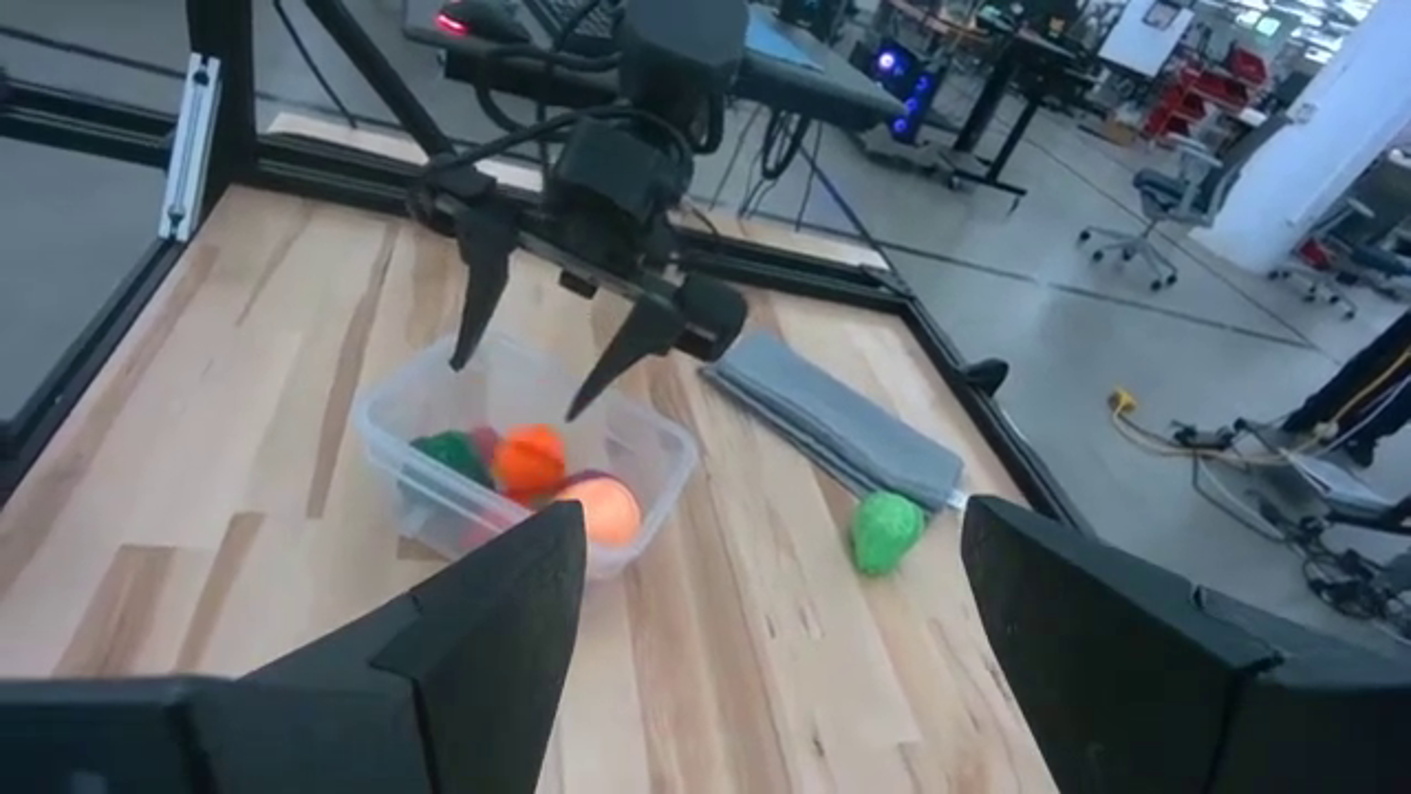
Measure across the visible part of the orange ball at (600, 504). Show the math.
Real size ≈ 4.3 cm
Opposite edges: (581, 480), (632, 542)
Apparent size = √((632 - 581)² + (542 - 480)²) = 80 px
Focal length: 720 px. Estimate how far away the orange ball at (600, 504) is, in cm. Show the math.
Distance = focal length × real size / apparent size = 720 × 4.3 / 80 = 38.7 cm
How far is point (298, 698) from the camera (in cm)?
4.5
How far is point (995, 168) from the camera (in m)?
4.929
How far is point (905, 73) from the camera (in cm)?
475.3
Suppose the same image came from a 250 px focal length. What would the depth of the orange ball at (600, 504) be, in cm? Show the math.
Distance = focal length × real size / apparent size = 250 × 4.3 / 80 = 13.4 cm
